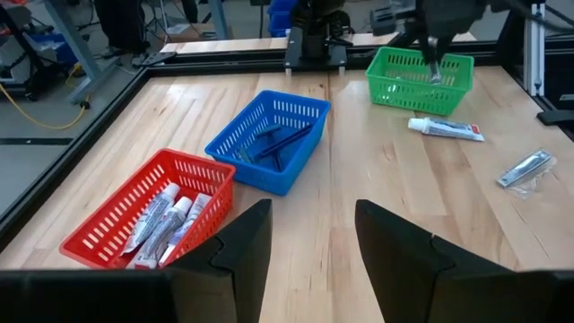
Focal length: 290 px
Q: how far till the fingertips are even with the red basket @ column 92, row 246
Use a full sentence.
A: The remaining forward travel before the fingers are even with the red basket @ column 92, row 246 is 5.9 in.
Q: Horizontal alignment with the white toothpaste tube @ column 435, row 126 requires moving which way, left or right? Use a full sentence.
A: Relative to my fingers, the white toothpaste tube @ column 435, row 126 is on my right.
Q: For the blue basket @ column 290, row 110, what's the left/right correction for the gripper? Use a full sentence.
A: The left/right displacement of the blue basket @ column 290, row 110 relative to the tool tip is 0.4 in to the left.
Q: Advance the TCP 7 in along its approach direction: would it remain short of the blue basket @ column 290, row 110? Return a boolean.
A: true
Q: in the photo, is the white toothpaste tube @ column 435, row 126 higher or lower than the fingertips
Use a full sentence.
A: In the photo, the white toothpaste tube @ column 435, row 126 appears higher than the fingertips.
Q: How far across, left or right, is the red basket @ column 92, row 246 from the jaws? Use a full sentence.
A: Measured sideways from the fingers, the position of the red basket @ column 92, row 246 is 8.4 in to the left.
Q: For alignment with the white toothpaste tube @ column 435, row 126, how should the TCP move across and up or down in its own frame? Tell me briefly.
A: Move 7.7 in to the right and 1.4 in down.
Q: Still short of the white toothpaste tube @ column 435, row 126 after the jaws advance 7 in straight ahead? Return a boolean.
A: true
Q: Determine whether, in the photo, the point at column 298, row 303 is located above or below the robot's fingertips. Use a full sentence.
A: The point at column 298, row 303 appears below the robot's fingertips in the photo.
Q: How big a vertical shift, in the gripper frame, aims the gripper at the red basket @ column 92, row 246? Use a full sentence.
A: In the gripper frame, the vertical correction needed to align with the red basket @ column 92, row 246 is 4.9 in down.
